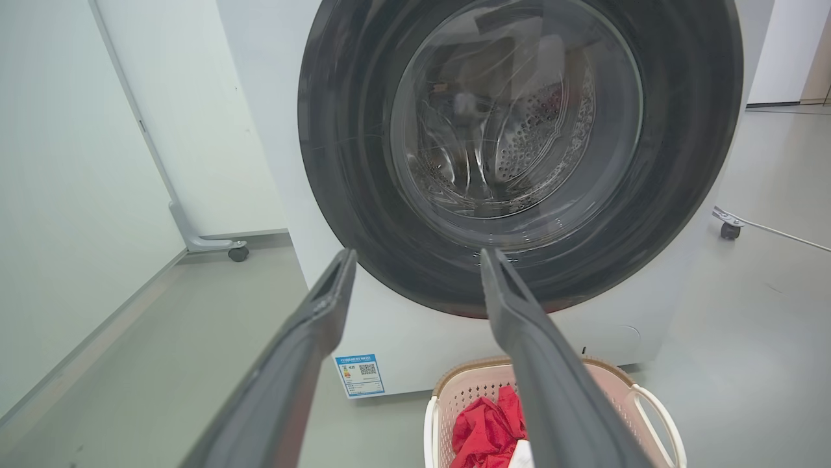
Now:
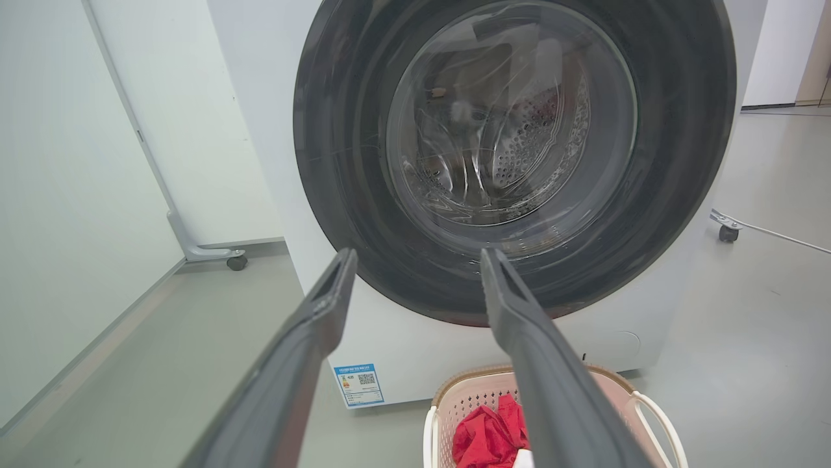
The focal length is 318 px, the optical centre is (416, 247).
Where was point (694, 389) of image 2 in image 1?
[693, 383]
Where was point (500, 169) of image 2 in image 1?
[503, 163]
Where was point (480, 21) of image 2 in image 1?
[482, 15]
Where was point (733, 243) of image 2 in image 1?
[735, 240]
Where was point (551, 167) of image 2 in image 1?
[554, 160]
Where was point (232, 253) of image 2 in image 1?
[234, 244]
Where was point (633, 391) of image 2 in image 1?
[633, 384]
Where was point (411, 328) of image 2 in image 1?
[413, 320]
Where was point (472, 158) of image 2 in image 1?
[475, 151]
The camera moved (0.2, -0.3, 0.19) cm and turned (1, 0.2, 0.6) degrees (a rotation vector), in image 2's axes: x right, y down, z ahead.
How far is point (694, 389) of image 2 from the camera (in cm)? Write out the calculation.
Same point in image 1: (693, 383)
Lens distortion: too large to triangulate
Depth by eye ≈ 60.4 cm
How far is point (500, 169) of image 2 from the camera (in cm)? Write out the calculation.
Same point in image 1: (503, 163)
Lens distortion: small
Without the rotation = (503, 163) rotated by (-1, -0.2, -0.6) degrees = (501, 168)
Shift in x = 501 - 500 = 1 px, too small to triangulate
Depth by eye ≈ 42.4 cm
